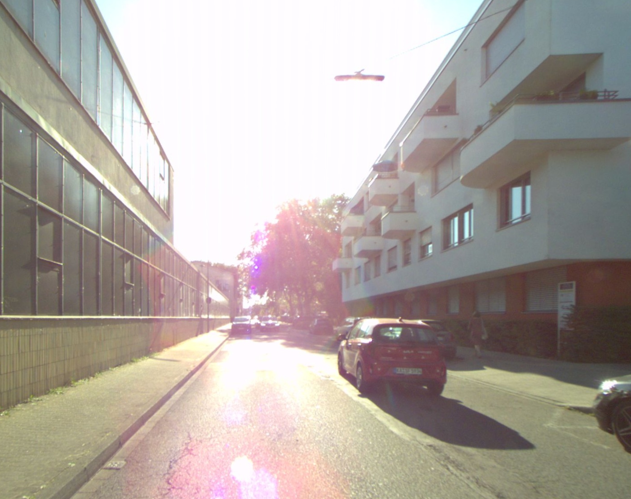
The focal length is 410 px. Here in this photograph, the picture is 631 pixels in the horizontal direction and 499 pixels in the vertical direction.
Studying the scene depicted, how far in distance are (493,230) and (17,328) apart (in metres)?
15.7

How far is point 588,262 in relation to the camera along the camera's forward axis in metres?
13.5

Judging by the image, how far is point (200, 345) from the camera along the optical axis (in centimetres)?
1980

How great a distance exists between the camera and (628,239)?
13731 millimetres

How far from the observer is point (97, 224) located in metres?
9.26

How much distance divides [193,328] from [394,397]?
65.9ft

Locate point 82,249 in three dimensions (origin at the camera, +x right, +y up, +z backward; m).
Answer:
(-5.11, 0.04, -8.39)

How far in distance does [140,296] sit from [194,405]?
6832 millimetres

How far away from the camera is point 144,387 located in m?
8.06

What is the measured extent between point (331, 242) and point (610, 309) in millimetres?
51012

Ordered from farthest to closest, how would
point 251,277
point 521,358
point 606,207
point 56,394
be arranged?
1. point 251,277
2. point 521,358
3. point 606,207
4. point 56,394

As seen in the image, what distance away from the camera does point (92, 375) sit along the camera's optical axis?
813cm

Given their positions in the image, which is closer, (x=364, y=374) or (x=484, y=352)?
(x=364, y=374)

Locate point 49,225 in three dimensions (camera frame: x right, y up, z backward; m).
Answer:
(-4.77, 0.46, -6.82)

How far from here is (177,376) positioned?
9.79 meters

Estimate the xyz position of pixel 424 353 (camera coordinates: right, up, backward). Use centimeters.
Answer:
(212, -212, -844)

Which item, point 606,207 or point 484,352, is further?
point 484,352

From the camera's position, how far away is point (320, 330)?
1397 inches

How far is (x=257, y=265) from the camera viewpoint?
65684mm

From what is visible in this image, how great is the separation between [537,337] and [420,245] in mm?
10034

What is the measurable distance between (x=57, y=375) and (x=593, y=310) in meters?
15.0

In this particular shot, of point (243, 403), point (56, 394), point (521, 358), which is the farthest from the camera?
point (521, 358)

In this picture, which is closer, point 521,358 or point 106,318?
point 106,318
